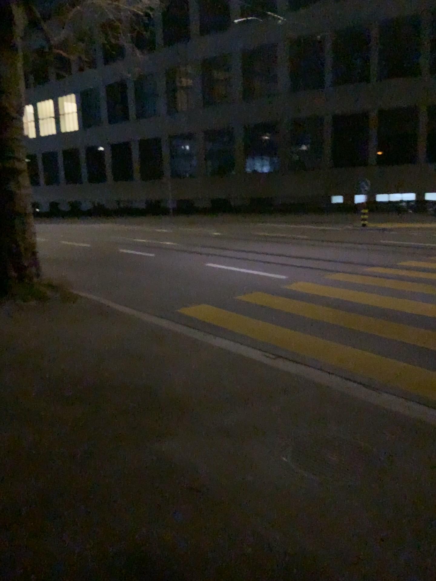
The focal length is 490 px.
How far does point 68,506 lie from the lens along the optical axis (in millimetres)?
2559

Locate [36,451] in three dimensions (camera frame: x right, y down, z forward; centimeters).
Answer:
(-116, 107, 312)

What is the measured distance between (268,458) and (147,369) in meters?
2.00

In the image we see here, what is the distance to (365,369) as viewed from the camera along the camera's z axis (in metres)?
4.58

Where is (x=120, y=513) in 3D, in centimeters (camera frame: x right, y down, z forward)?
(-49, 117, 249)

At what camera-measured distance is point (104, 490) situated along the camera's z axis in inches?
106

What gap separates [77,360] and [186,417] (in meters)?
1.79

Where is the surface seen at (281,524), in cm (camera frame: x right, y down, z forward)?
(31, 116, 236)

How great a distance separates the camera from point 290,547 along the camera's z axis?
220 cm

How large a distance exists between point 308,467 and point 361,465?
0.32 meters

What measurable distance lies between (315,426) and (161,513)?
1392 millimetres

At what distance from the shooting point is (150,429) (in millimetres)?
3426

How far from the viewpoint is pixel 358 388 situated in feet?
13.8

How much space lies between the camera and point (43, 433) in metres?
3.37

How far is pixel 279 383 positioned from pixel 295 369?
418mm

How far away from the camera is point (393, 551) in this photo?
7.09 ft

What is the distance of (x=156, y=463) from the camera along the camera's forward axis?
2953 mm
